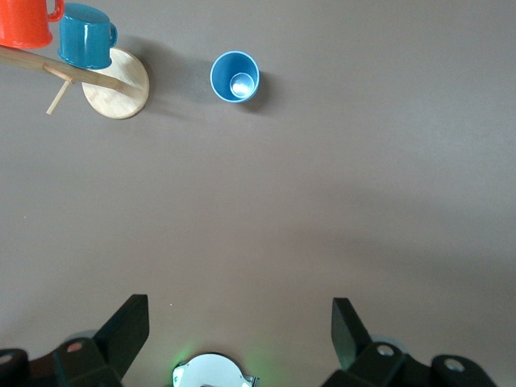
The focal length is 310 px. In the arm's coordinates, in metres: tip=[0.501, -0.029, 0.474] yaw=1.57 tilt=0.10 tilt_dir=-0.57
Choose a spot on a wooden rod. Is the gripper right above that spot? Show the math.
Wooden rod: pixel (14, 56)
Where the gripper would land: (268, 186)
Error right in the image ≈ -0.284 m
Error up in the image ≈ 0.192 m
Image right, in the arm's axes = (cos(yaw), sin(yaw)) = (cos(1.57), sin(1.57)) = (0.001, 1.000)
Image up, in the arm's axes = (-sin(yaw), cos(yaw)) = (-1.000, 0.001)
Move = error right × image right + error up × image up = -0.284 × (0.001, 1.000) + 0.192 × (-1.000, 0.001) = (-0.192, -0.284) m
Goal = tip + move = (0.501, -0.029) + (-0.192, -0.284) = (0.309, -0.313) m
Distance to move = √((-0.192)² + (-0.284)²) = 0.343 m
Lined up (within 0.02 m)? 0.343 ≥ 0.02, so no
